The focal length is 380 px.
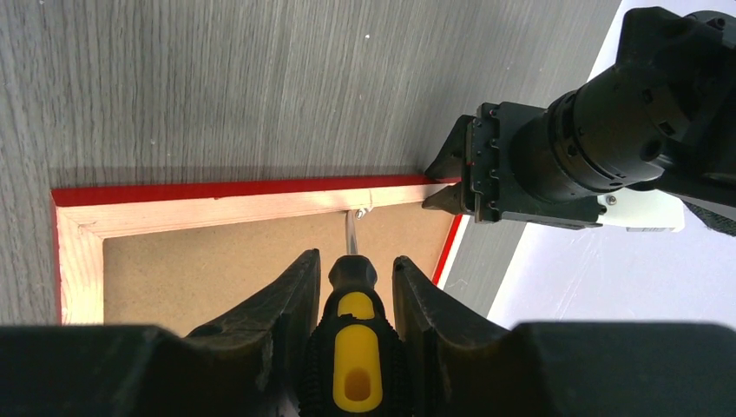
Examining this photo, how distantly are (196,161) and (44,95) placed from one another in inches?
2.53

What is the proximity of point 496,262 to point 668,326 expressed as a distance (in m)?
0.57

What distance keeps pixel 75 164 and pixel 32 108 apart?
25 mm

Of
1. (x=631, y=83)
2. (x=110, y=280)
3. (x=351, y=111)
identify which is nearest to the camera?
(x=631, y=83)

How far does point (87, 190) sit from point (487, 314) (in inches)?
24.49

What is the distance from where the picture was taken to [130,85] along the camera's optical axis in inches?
6.18

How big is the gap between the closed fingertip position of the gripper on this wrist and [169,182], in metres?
0.10

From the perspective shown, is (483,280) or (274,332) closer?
(274,332)

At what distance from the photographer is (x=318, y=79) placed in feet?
0.72

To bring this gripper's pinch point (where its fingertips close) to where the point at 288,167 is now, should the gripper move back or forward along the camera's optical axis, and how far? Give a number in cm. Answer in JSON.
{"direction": "forward", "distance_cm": 8.2}

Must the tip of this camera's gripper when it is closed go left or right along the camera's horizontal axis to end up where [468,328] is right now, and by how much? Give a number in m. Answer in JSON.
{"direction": "right", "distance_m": 0.023}

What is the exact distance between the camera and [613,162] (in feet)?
0.56

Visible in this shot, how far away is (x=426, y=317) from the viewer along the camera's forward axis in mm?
82

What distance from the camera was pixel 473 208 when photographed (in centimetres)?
24.3

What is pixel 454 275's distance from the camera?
1.563 ft

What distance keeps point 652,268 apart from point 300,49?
54.5cm

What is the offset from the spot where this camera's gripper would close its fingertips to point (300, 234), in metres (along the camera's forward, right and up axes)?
(0.104, -0.039, 0.004)

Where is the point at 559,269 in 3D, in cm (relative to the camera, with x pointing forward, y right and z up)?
(58.8, 30.9, -8.9)

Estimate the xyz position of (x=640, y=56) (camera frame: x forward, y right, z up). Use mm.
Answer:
(150, 112, 64)

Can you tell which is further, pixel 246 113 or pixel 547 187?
pixel 547 187

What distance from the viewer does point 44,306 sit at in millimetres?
171

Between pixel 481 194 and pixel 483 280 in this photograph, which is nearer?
pixel 481 194

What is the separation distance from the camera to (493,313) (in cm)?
66.4

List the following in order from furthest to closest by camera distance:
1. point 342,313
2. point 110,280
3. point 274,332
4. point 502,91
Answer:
point 502,91 > point 110,280 > point 342,313 > point 274,332

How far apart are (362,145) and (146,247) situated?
0.490 feet

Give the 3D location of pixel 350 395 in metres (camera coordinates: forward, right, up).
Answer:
(0.092, -0.003, -0.045)

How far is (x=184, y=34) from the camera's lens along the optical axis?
0.533ft
